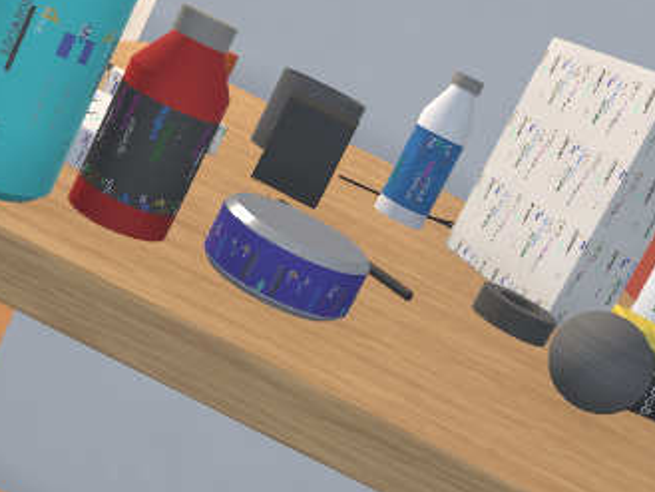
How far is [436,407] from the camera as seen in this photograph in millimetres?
442

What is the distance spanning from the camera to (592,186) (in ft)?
2.425

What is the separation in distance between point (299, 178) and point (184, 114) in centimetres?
29.7

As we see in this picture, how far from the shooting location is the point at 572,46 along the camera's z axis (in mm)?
806

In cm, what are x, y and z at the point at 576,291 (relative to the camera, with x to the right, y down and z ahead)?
(19.7, 3.6, 74.3)

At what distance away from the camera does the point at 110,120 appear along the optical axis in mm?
451

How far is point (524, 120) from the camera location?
832 mm

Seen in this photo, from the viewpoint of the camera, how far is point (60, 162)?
0.432 metres

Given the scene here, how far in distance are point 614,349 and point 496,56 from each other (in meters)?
0.795

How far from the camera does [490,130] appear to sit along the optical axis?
1.277m

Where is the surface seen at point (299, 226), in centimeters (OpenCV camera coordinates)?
(-1.5, -1.1, 49.2)

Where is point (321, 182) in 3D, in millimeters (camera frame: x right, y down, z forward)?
(-5, -51, 736)

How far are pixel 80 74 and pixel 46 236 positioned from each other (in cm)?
7.3

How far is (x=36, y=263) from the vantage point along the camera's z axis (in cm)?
39.1

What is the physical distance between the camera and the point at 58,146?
0.421 meters
